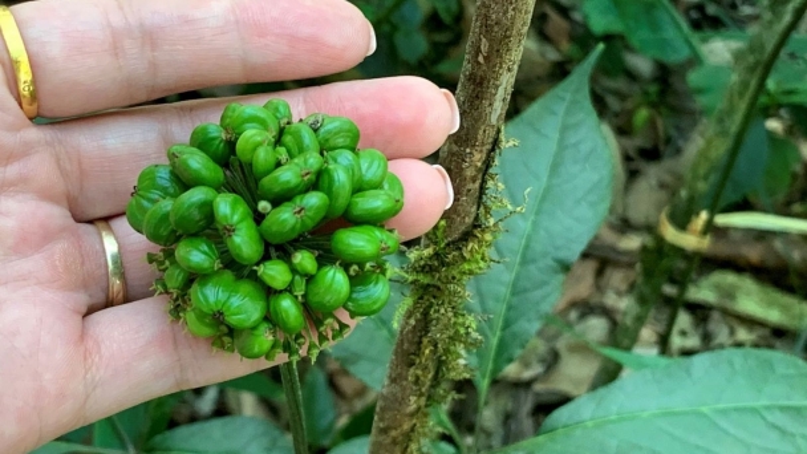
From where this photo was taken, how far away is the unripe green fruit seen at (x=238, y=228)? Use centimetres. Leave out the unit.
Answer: 21.6
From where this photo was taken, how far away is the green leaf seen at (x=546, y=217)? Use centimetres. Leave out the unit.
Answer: 28.5
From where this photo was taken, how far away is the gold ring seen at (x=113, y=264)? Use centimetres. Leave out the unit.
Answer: 27.3
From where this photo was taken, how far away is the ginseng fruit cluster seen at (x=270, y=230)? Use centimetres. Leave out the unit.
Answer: 21.8
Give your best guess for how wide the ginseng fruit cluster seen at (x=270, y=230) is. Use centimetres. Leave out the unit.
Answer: 4.9
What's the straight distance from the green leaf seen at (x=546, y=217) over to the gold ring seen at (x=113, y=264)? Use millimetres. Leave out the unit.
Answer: 104
